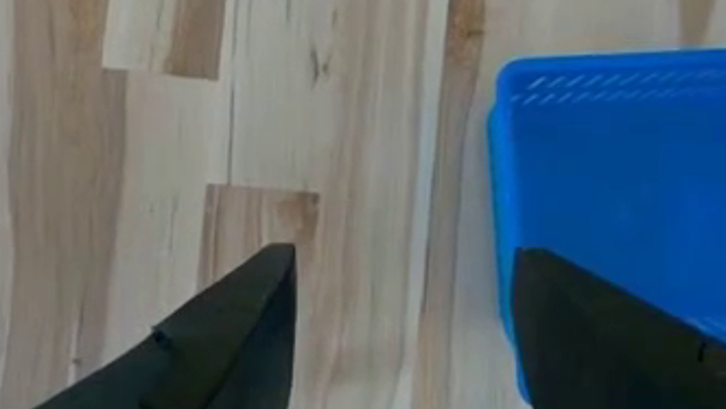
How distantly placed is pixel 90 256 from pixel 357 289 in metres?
0.104

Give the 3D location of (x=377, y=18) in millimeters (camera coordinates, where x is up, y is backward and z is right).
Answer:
(75, -281, 6)

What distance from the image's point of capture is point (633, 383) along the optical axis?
0.073m

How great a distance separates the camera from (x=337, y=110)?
281mm

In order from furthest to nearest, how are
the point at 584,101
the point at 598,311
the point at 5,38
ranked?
the point at 584,101
the point at 5,38
the point at 598,311

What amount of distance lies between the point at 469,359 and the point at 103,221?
154 mm

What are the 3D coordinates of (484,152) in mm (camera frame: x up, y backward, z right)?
(22, -290, 49)

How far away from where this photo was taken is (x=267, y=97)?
27.6 cm

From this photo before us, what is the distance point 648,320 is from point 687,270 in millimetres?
244

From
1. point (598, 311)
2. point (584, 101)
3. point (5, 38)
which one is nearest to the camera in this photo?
point (598, 311)

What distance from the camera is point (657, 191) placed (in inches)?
11.72

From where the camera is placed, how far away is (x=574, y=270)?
9.6 centimetres

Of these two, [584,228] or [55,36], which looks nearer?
[55,36]

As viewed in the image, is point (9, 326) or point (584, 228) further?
point (584, 228)

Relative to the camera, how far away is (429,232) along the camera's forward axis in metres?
0.288

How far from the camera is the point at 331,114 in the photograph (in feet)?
0.919

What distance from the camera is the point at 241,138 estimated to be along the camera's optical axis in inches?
10.85

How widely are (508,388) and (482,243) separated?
2.38 inches

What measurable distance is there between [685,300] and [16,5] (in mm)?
293

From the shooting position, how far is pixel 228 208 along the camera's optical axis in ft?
0.906

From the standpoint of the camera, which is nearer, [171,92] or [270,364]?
[270,364]

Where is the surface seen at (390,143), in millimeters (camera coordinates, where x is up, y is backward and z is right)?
(25, -284, 11)

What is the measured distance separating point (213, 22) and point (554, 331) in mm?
217
